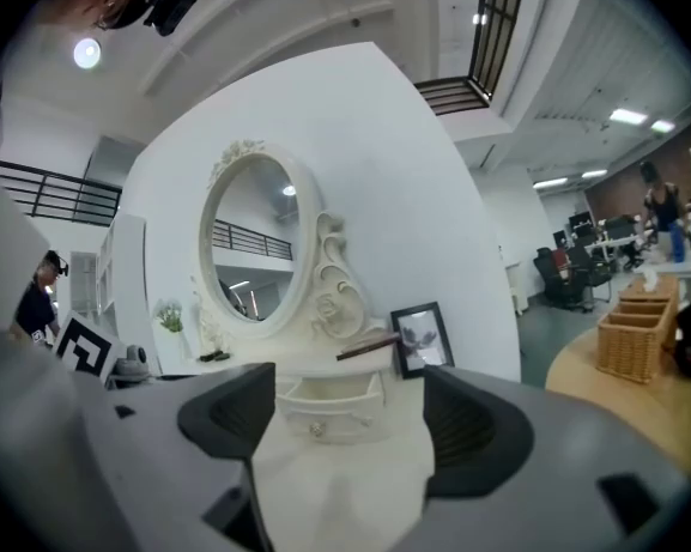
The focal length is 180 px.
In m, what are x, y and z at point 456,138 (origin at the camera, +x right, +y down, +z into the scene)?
(1.341, -1.665, 1.651)

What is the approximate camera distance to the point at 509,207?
2198mm

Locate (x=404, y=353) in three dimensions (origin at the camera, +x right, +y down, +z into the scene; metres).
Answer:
(0.128, 0.170, 0.367)

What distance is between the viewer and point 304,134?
493 millimetres

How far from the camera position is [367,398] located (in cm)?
20.5

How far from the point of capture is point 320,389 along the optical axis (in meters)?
0.307

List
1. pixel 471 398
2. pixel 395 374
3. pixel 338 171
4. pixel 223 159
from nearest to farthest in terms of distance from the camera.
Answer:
pixel 471 398, pixel 395 374, pixel 338 171, pixel 223 159

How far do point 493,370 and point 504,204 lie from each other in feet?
10.601

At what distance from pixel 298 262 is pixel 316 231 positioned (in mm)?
88

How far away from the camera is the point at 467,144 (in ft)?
5.632

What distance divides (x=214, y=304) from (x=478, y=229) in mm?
804

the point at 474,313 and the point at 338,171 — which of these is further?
the point at 338,171

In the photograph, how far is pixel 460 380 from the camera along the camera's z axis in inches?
2.35

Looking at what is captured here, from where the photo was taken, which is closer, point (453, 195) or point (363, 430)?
point (363, 430)

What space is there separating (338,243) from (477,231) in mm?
336

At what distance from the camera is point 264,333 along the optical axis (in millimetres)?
468

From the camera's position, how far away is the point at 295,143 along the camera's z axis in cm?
49.9

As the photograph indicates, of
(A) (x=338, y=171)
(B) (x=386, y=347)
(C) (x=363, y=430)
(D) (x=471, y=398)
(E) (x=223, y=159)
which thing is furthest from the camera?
(E) (x=223, y=159)

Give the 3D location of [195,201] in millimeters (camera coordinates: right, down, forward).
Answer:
(-617, -304, 589)

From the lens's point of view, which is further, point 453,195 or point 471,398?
point 453,195

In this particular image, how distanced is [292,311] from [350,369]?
227 mm

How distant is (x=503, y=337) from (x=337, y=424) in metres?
0.405

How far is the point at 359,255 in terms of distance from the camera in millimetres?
449
